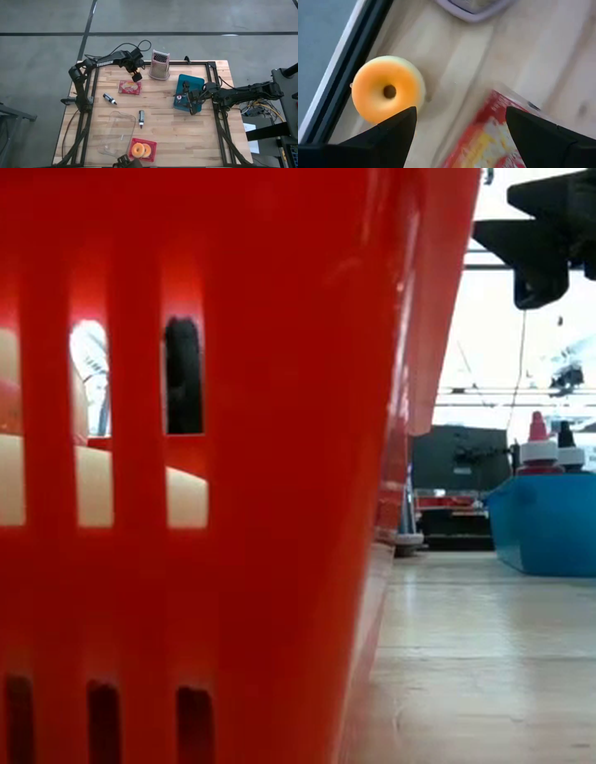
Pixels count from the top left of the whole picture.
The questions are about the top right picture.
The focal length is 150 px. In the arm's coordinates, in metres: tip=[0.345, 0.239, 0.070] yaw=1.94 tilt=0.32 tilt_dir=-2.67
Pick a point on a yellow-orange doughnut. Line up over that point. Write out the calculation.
Yellow-orange doughnut: pixel (387, 88)
Where the gripper would land: (458, 98)
Gap right in the picture ≈ -0.085 m
Gap up in the picture ≈ 0.013 m
Picture right, in the arm's axes = (cos(yaw), sin(yaw)) = (cos(1.94), sin(1.94)) = (-0.361, 0.933)
Picture up, in the arm's axes = (-sin(yaw), cos(yaw)) = (-0.933, -0.361)
Move = gap right · picture right + gap up · picture up = -0.085 · (-0.361, 0.933) + 0.013 · (-0.933, -0.361) = (0.019, -0.084) m
Goal = tip + move = (0.345, 0.239) + (0.019, -0.084) = (0.364, 0.155) m
Distance to move = √(0.019² + (-0.084)²) = 0.086 m
Lined up before moving (within 0.02 m)? 0.086 ≥ 0.02, so no
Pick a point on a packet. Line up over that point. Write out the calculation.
Packet: pixel (493, 135)
Where the gripper would land: (458, 98)
Gap right in the picture ≈ 0.042 m
Gap up in the picture ≈ -0.042 m
Picture right, in the arm's axes = (cos(yaw), sin(yaw)) = (cos(1.94), sin(1.94)) = (-0.361, 0.933)
Picture up, in the arm's axes = (-sin(yaw), cos(yaw)) = (-0.933, -0.361)
Move = gap right · picture right + gap up · picture up = 0.042 · (-0.361, 0.933) + (-0.042) · (-0.933, -0.361) = (0.024, 0.054) m
Goal = tip + move = (0.345, 0.239) + (0.024, 0.054) = (0.369, 0.293) m
Distance to move = √(0.024² + 0.054²) = 0.059 m
Lined up before moving (within 0.02 m)? 0.059 ≥ 0.02, so no
